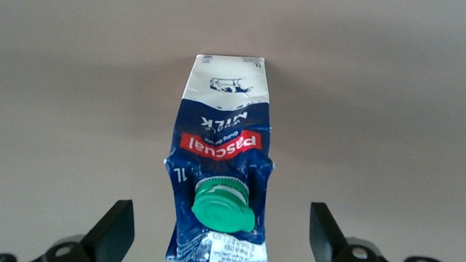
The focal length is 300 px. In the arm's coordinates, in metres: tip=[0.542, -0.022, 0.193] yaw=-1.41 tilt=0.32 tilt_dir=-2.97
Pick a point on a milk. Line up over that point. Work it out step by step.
Milk: pixel (220, 161)
Where the gripper would land: (224, 209)
Offset right in the image ≈ -0.003 m
Offset up in the image ≈ 0.017 m
Image right, in the arm's axes = (cos(yaw), sin(yaw)) = (cos(-1.41), sin(-1.41)) = (0.160, -0.987)
Image up, in the arm's axes = (-sin(yaw), cos(yaw)) = (0.987, 0.160)
Move = offset right × image right + offset up × image up = -0.003 × (0.160, -0.987) + 0.017 × (0.987, 0.160) = (0.016, 0.006) m
Target = tip + move = (0.542, -0.022) + (0.016, 0.006) = (0.558, -0.016) m
Distance to move = √(0.016² + 0.006²) = 0.017 m
Already lined up (within 0.02 m)? 0.017 < 0.02, so yes
